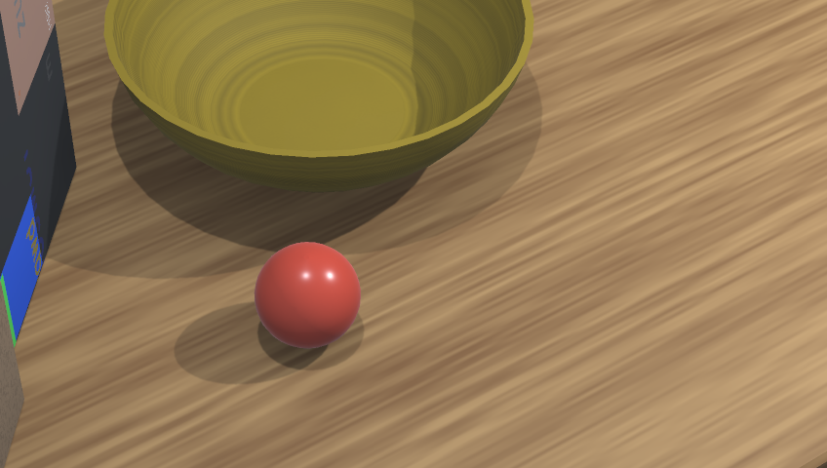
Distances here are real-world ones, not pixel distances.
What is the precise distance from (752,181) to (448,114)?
11.2 centimetres

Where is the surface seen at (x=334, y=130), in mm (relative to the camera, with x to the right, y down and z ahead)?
(-29, -38, 656)

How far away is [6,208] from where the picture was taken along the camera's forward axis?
1.833ft

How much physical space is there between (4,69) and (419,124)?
17.0 centimetres

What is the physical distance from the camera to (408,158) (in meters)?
0.593

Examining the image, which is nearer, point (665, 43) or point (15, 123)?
point (15, 123)

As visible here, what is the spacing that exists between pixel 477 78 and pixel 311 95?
0.207 feet

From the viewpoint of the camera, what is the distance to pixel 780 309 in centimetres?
60.1

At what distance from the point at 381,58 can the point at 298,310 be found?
15.6cm

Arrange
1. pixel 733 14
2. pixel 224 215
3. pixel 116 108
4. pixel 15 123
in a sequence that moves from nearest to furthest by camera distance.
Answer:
1. pixel 15 123
2. pixel 224 215
3. pixel 116 108
4. pixel 733 14

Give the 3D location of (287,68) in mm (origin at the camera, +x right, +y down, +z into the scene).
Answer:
(-48, -63, 681)

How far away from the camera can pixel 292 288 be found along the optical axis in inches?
22.09

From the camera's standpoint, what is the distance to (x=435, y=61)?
0.677m

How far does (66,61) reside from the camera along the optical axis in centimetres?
68.8

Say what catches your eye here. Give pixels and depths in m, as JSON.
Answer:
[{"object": "bowl", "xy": [318, 81], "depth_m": 0.676}]

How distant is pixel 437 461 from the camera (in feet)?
1.809

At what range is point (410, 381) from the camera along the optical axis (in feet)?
1.885

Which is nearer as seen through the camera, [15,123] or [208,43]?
[15,123]
